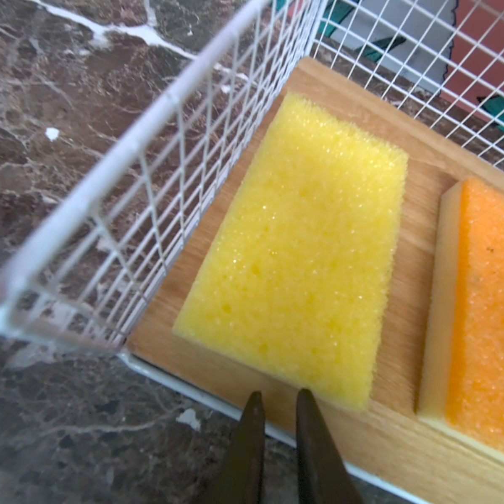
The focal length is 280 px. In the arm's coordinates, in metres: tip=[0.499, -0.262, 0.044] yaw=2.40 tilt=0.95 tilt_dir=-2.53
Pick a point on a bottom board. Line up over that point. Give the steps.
Bottom board: at (385, 442)
Where the gripper would land: (266, 405)
Offset right in the picture ≈ 0.047 m
Offset up in the picture ≈ -0.013 m
Picture right, in the arm's axes = (cos(yaw), sin(yaw)) = (cos(2.40), sin(2.40)) = (-0.737, 0.675)
Picture up, in the arm's axes = (-sin(yaw), cos(yaw)) = (-0.675, -0.737)
Move = offset right × picture right + offset up × picture up = 0.047 × (-0.737, 0.675) + (-0.013) × (-0.675, -0.737) = (-0.026, 0.041) m
Target = tip + move = (0.499, -0.262) + (-0.026, 0.041) = (0.473, -0.221) m
Length of the move = √((-0.026)² + 0.041²) = 0.049 m
Lined up before the move (within 0.02 m)? 0.049 ≥ 0.02, so no
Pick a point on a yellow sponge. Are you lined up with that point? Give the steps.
Yellow sponge: at (284, 305)
Where the gripper would land: (266, 405)
Offset right in the picture ≈ 0.004 m
Offset up in the picture ≈ 0.032 m
Picture right, in the arm's axes = (cos(yaw), sin(yaw)) = (cos(2.40), sin(2.40)) = (-0.737, 0.675)
Picture up, in the arm's axes = (-sin(yaw), cos(yaw)) = (-0.675, -0.737)
Move = offset right × picture right + offset up × picture up = 0.004 × (-0.737, 0.675) + 0.032 × (-0.675, -0.737) = (-0.025, -0.021) m
Target = tip + move = (0.499, -0.262) + (-0.025, -0.021) = (0.474, -0.283) m
Length of the move = √((-0.025)² + (-0.021)²) = 0.033 m
Lined up (within 0.02 m)? 0.033 ≥ 0.02, so no
